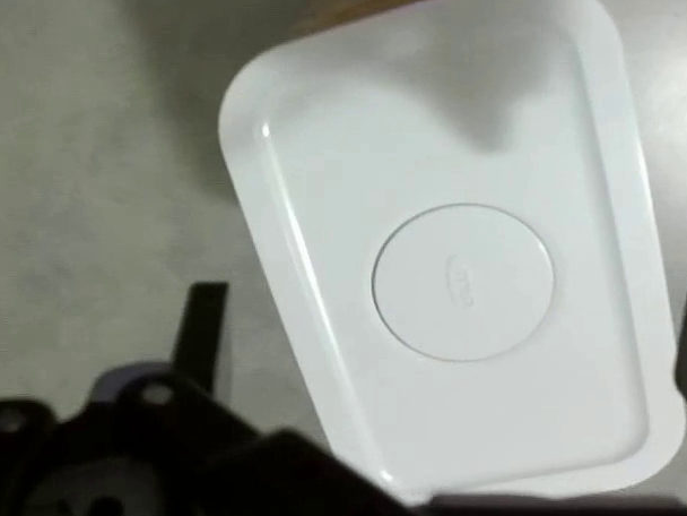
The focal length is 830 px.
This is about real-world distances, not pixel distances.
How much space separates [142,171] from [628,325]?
25.1 centimetres

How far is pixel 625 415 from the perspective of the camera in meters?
0.26

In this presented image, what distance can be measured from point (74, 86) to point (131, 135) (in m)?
0.04

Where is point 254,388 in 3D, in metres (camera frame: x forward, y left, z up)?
(0.461, 0.049, -0.072)

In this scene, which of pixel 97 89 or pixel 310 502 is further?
pixel 97 89

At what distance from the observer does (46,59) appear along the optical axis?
38.2 cm

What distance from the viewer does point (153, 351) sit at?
45.6cm

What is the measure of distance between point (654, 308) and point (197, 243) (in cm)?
24.5

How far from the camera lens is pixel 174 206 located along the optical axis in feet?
1.35

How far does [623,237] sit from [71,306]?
31.3 centimetres

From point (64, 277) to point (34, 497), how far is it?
1.178 ft

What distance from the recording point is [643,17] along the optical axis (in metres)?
0.35

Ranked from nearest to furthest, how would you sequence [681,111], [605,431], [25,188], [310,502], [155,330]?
[310,502], [605,431], [681,111], [25,188], [155,330]

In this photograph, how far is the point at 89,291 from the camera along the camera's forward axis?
441 mm

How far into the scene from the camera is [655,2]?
352mm

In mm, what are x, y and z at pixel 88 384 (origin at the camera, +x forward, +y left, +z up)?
(470, 145, -72)

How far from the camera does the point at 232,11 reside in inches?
14.39

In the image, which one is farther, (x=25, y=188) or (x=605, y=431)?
(x=25, y=188)

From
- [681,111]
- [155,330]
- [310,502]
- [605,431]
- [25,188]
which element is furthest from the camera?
[155,330]

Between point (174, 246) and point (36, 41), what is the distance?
119 mm

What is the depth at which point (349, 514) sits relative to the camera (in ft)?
0.28

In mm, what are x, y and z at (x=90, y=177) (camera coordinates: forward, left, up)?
(409, 127, 41)

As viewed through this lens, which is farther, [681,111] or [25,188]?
[25,188]
